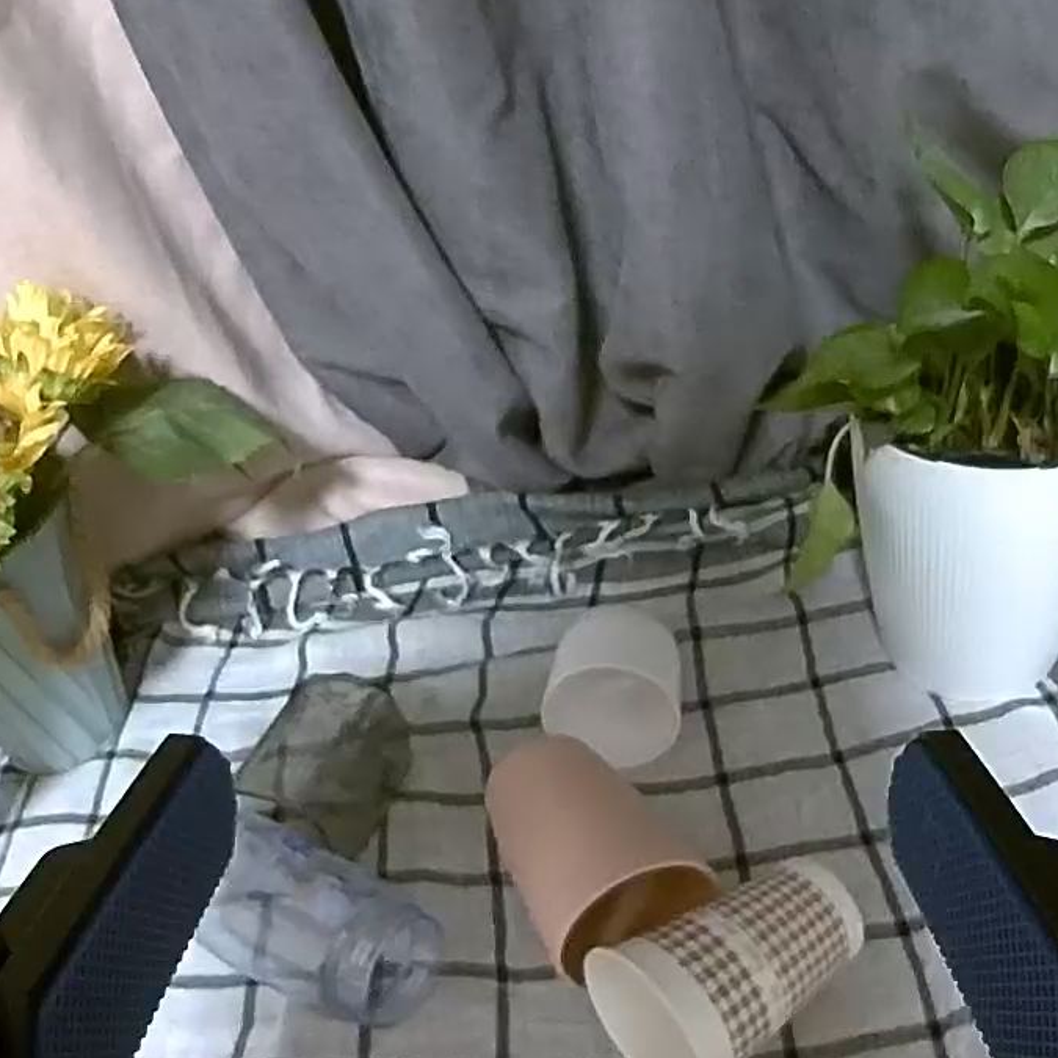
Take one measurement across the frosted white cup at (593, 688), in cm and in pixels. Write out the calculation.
True span ≈ 7.3 cm
Endpoints: (546, 688), (679, 688)
Span in pixels = 679 - 546 = 133 px
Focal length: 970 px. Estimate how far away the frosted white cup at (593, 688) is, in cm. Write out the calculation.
Distance = focal length · true span / span in pixels = 970 · 7.3 / 133 = 53.2 cm
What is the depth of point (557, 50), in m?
0.489
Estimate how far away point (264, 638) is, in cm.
61.5
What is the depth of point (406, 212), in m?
0.507
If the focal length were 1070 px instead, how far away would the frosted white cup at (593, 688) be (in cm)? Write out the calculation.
Distance = focal length · true span / span in pixels = 1070 · 7.3 / 133 = 58.7 cm
